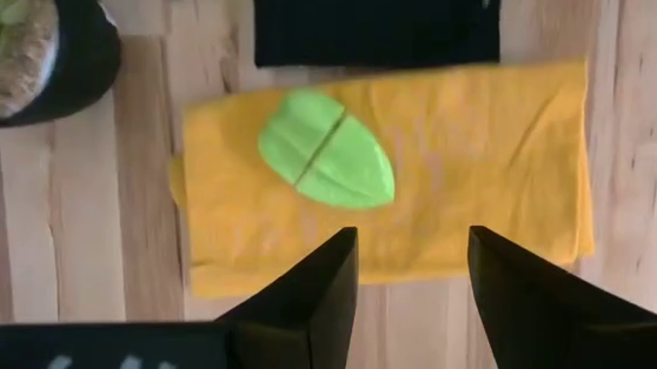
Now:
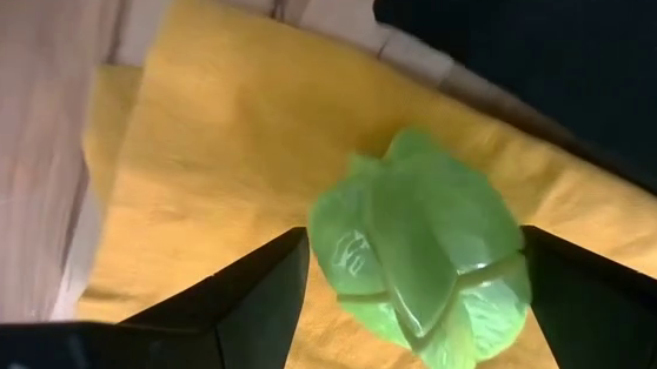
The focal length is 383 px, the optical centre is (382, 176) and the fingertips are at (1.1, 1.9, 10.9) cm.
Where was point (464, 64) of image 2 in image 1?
[310, 65]
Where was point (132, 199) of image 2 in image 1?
[196, 199]
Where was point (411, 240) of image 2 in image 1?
[298, 130]
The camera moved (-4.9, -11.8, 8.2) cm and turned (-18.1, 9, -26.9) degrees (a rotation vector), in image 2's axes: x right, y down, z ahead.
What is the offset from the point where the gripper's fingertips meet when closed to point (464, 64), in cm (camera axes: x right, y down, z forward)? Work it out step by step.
In image 1: (310, 65)
Lens distortion: small
With the camera's turn undone = (310, 65) rotated by (18.1, -9, 26.9) degrees = (332, -130)
Shift in y = -130 - 64 = -194 px
Pixels from centre = -130 - 176 = -306 px
Depth = (focal length · move down - pixels from centre · move ahead) / shift = (383 · (-11.8) - (-306) · 8.2) / (-194) = (-4519.4 - (-2509.2)) / (-194) = -2010.2 / (-194) = 10.4 cm
Right of the camera = (x - centre x) · depth / focal length = (464 - 382) · 10.4 / 383 = 2.2 cm
Down from the camera = (y - centre y) · depth / focal length = (64 - 176) · 10.4 / 383 = -3.0 cm
From the fingertips = (right, down, depth) - fingertips = (2.2, -3.0, 10.4) - (1.1, 1.9, 10.9) = (1.1, -4.9, -0.5) cm
Between the fingers? no
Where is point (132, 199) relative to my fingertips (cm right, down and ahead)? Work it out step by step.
In image 1: (196, 199)
Lens distortion: small
With the camera's turn undone = (196, 199) rotated by (18.1, -9, 26.9) degrees = (142, -44)
Shift in y = -44 - 199 = -243 px
Pixels from centre = -44 - 176 = -220 px
Depth = (focal length · move down - pixels from centre · move ahead) / shift = (383 · (-11.8) - (-220) · 8.2) / (-243) = (-4519.4 - (-1804)) / (-243) = -2715.4 / (-243) = 11.2 cm
Right of the camera = (x - centre x) · depth / focal length = (132 - 382) · 11.2 / 383 = -7.3 cm
Down from the camera = (y - centre y) · depth / focal length = (199 - 176) · 11.2 / 383 = 0.7 cm
From the fingertips = (right, down, depth) - fingertips = (-7.3, 0.7, 11.2) - (1.1, 1.9, 10.9) = (-8.4, -1.2, 0.3) cm
Between the fingers? no
